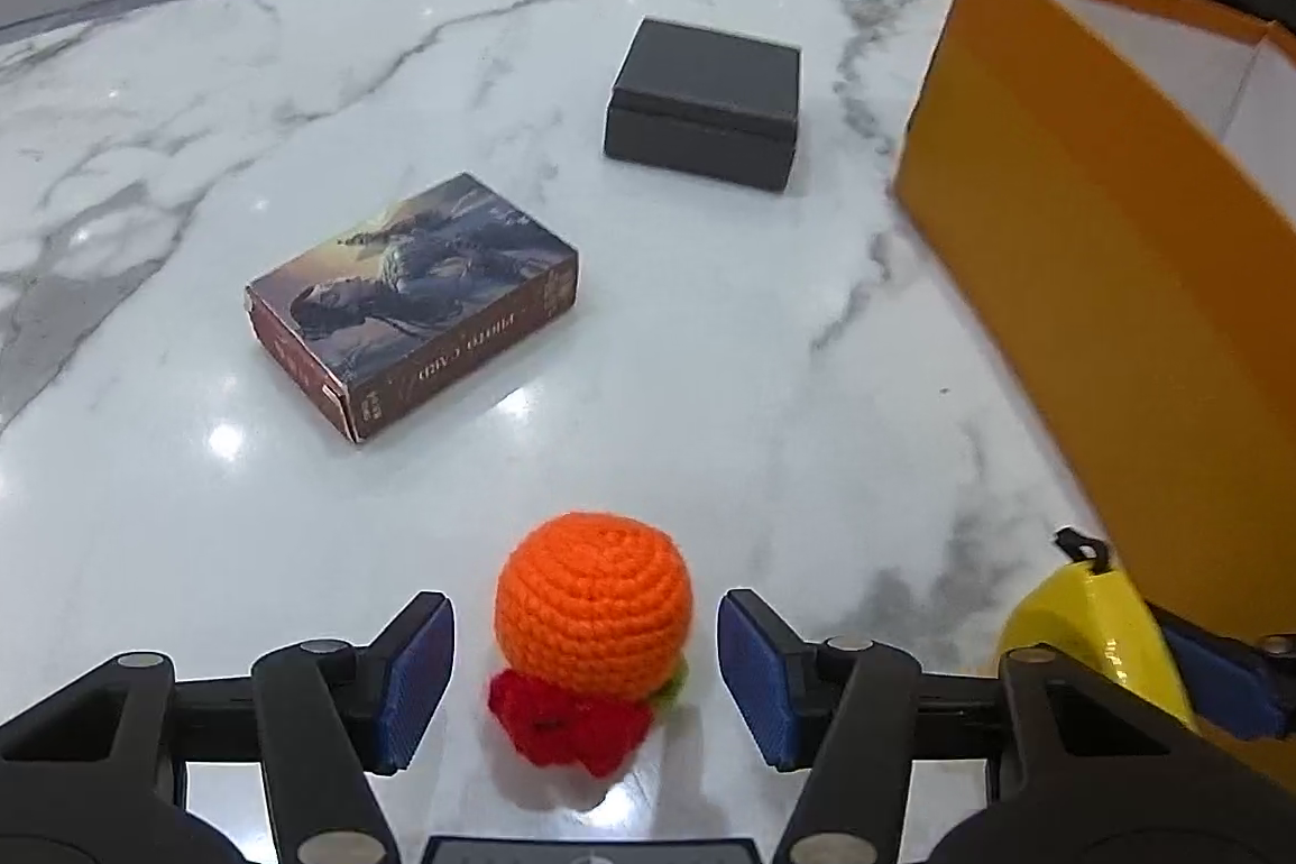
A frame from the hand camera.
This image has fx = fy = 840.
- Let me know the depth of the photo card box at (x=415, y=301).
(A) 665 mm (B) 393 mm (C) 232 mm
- C
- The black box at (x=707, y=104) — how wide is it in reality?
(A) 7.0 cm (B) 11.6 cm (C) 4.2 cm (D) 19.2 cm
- A
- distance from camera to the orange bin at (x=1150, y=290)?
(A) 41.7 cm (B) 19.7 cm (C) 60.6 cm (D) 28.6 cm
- B
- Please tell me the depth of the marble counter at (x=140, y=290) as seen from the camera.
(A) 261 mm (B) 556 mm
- A
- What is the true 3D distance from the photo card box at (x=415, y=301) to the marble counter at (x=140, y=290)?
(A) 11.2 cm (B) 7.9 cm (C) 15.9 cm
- A
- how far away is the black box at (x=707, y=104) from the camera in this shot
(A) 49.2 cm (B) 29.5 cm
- B
